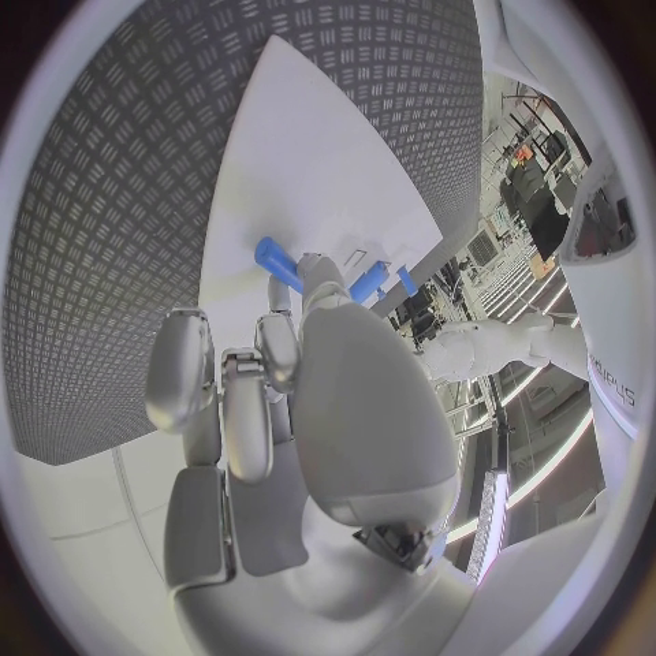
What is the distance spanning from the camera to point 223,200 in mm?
74

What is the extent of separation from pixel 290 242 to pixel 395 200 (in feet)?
0.330

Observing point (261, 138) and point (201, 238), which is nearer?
point (261, 138)

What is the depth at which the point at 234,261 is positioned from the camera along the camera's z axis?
10.8 centimetres

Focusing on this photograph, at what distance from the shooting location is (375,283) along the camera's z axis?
20.1 cm

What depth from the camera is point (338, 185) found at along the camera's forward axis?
4.04 inches

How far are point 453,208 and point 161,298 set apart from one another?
376mm

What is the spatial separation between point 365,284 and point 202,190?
0.175 metres

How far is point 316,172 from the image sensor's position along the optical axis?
0.089m

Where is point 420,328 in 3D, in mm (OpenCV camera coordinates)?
(1082, 14, 1863)

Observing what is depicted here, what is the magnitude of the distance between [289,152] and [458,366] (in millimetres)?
434

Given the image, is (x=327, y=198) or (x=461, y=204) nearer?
(x=327, y=198)

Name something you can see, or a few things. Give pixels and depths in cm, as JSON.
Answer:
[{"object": "peg", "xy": [278, 256], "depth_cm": 10.8}, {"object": "board", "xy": [294, 144], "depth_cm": 7.0}]

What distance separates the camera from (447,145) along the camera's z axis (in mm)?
111

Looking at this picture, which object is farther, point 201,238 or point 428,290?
point 428,290

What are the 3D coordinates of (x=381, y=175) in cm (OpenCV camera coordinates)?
(4.3, -8.7, 11.1)

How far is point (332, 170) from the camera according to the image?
9.2 centimetres

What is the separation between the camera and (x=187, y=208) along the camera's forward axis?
68 millimetres
